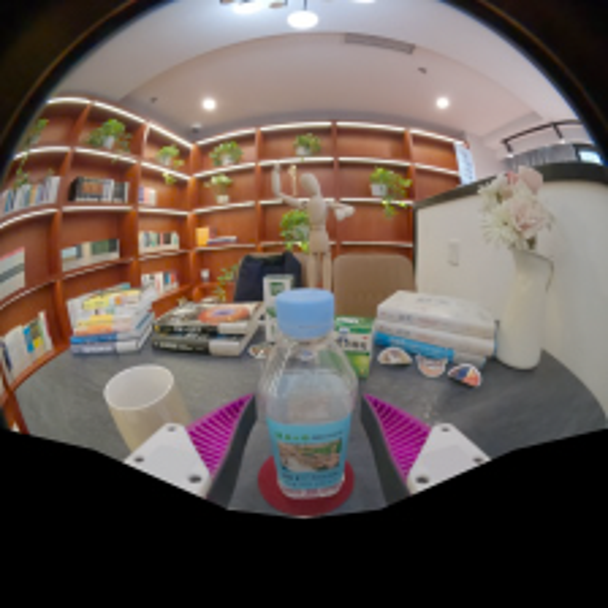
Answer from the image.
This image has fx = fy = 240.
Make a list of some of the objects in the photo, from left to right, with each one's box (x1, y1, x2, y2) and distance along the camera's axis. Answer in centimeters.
1. wooden bookshelf: [0, 98, 459, 432]; 227.8 cm
2. book: [71, 312, 155, 345]; 49.9 cm
3. white cup: [103, 364, 190, 451]; 19.4 cm
4. book: [155, 301, 263, 334]; 49.7 cm
5. green potted plant: [204, 174, 233, 204]; 221.1 cm
6. green potted plant: [209, 141, 242, 166]; 205.8 cm
7. green potted plant: [214, 263, 239, 301]; 250.7 cm
8. wooden mannequin: [271, 163, 356, 290]; 43.2 cm
9. green potted plant: [280, 209, 309, 252]; 224.4 cm
10. green potted plant: [293, 133, 320, 157]; 203.3 cm
11. beige chair: [334, 255, 415, 318]; 105.4 cm
12. green potted plant: [369, 168, 413, 217]; 204.4 cm
13. book: [375, 318, 497, 356]; 31.8 cm
14. book: [375, 331, 486, 366]; 43.9 cm
15. book: [377, 290, 497, 339]; 37.5 cm

